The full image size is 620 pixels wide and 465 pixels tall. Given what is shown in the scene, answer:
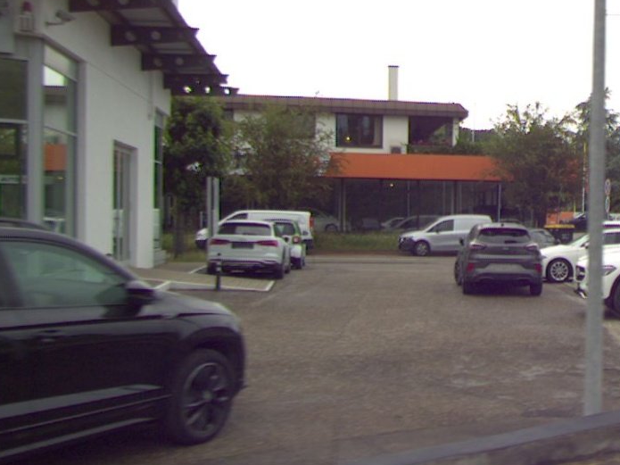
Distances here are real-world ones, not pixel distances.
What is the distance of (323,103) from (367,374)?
32.2 m

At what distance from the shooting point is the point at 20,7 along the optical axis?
47.6ft

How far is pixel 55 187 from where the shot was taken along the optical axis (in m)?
17.1

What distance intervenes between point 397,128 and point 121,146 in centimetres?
2771

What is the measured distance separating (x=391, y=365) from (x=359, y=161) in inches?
1410

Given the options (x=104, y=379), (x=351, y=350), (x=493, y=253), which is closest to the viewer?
(x=104, y=379)

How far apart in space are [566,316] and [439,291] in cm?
450

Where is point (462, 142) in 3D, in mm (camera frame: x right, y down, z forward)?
(8088, -4621, 46592)

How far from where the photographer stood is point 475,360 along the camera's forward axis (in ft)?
34.5

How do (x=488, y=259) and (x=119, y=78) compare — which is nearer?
(x=488, y=259)

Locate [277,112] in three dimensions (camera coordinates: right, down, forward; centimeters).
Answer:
(-124, -511, 4056)

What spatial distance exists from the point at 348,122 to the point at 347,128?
30 cm

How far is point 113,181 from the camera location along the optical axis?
1926 centimetres

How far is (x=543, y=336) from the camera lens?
12.5m

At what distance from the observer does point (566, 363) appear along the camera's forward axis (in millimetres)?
10348

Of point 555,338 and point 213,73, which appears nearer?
point 555,338

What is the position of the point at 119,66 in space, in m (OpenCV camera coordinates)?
(-3.80, -3.33, 19.81)

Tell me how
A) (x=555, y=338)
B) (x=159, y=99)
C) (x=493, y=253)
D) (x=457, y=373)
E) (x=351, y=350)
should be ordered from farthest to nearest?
(x=159, y=99) > (x=493, y=253) > (x=555, y=338) > (x=351, y=350) > (x=457, y=373)

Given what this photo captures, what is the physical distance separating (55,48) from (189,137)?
12.4 metres

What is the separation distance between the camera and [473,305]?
16.4 metres

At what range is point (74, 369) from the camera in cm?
591

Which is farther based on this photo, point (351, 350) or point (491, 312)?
point (491, 312)

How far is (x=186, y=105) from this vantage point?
2966cm
